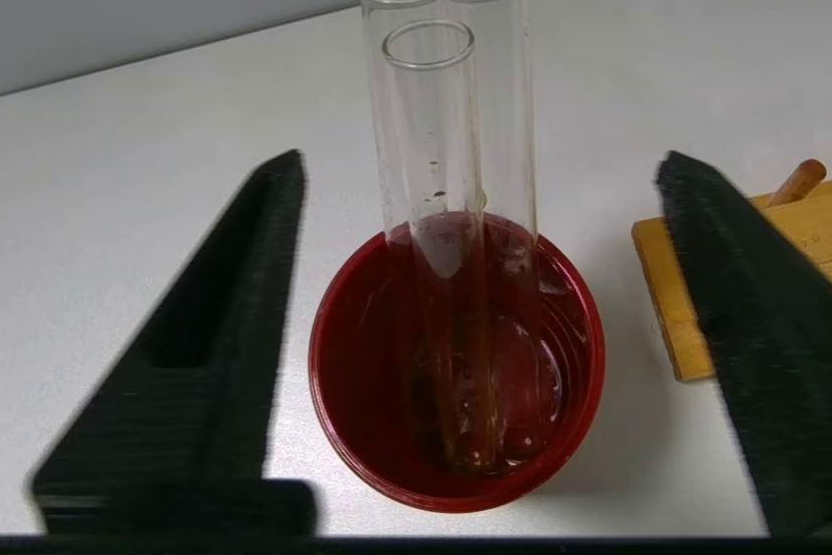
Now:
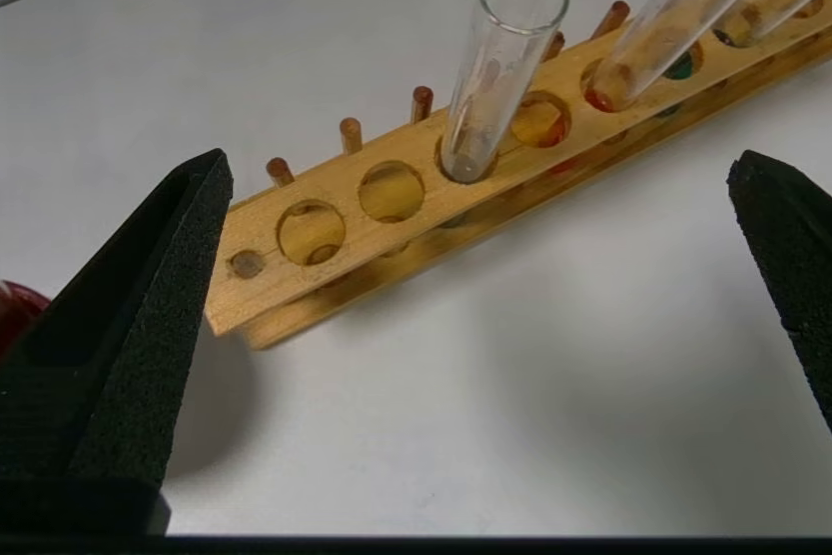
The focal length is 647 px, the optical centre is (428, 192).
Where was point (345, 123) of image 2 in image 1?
out of view
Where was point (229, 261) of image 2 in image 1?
hidden
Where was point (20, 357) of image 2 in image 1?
on the gripper
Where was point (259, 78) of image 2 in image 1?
[711, 86]
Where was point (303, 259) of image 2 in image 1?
out of view
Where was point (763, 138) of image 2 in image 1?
out of view
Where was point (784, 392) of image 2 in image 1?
out of view
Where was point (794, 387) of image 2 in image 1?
out of view
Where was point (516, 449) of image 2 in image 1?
out of view
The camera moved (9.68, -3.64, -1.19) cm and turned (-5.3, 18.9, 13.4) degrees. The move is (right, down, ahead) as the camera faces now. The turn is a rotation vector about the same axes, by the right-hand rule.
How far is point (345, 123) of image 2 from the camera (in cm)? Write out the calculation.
Match in image 1: out of view, so can't triangulate
Estimated depth ~ 23.7 cm
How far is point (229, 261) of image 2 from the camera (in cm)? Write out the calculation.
Match in image 1: hidden, so can't triangulate
Estimated depth ~ 20.8 cm
